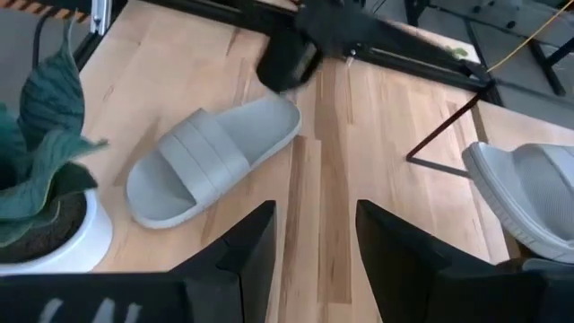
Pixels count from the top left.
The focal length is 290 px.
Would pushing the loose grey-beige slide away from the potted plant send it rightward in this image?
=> Yes.
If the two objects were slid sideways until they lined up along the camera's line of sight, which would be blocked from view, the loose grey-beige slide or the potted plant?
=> The loose grey-beige slide.
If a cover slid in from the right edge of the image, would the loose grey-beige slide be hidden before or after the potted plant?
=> Before.
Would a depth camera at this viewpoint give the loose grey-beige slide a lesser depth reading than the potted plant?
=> No.
